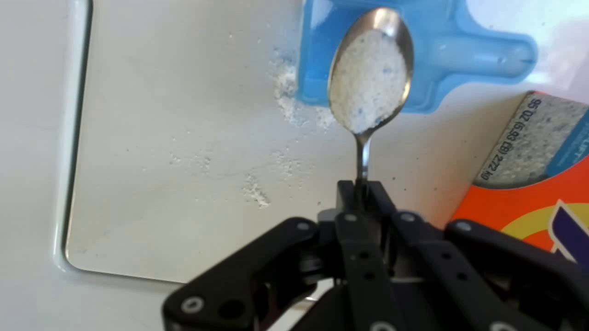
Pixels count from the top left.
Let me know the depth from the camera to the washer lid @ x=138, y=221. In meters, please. 0.23 m
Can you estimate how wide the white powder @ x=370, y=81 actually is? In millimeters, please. 35 mm
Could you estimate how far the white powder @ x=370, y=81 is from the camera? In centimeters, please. 15 cm
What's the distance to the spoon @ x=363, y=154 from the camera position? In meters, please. 0.17 m
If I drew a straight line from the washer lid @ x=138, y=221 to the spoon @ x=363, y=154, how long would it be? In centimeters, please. 16 cm
